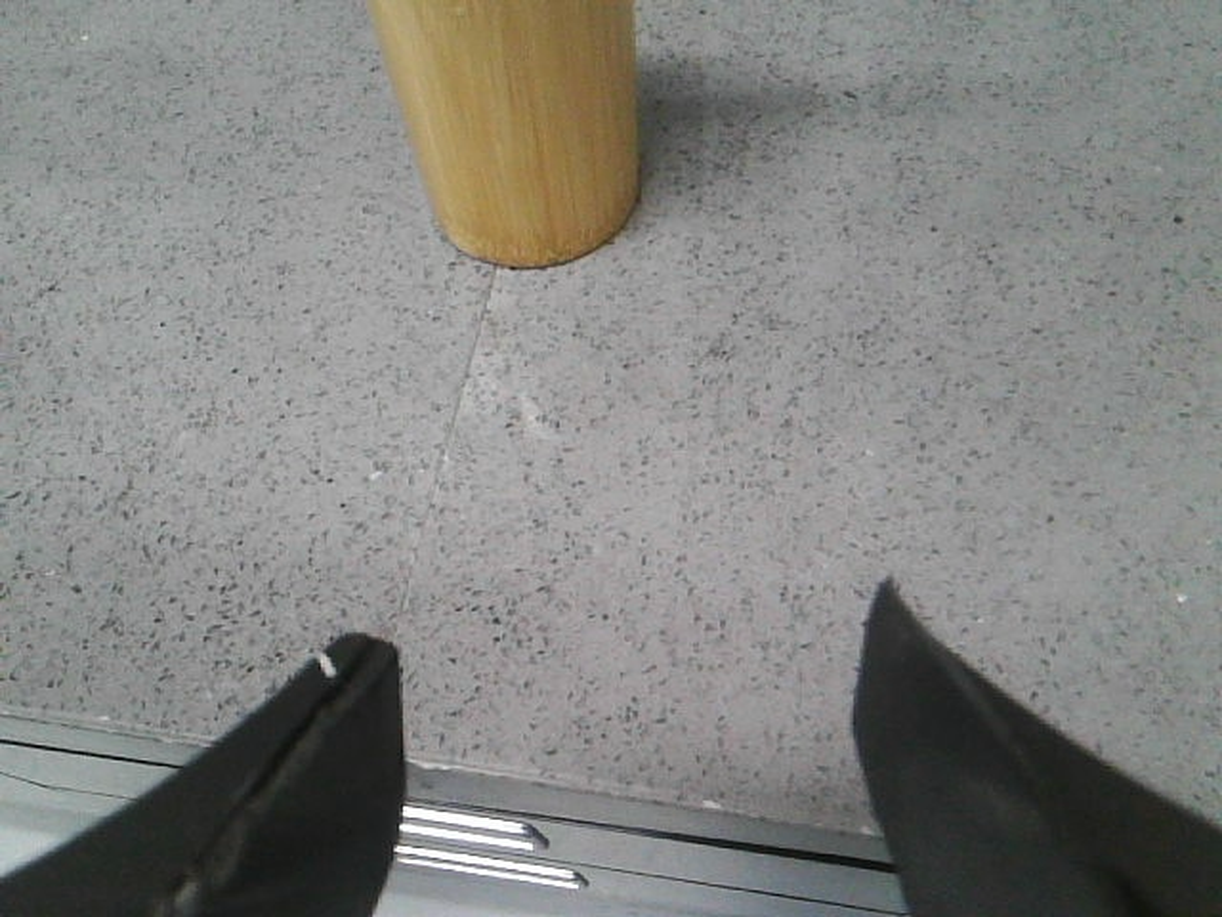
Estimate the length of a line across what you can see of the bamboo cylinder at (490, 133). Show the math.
Physical size ≈ 7.4 cm
Endpoints: (411, 133), (636, 133)
Size in pixels = 636 − 411 = 225 px
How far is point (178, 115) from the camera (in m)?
0.400
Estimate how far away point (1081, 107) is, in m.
0.364
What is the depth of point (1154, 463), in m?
0.286
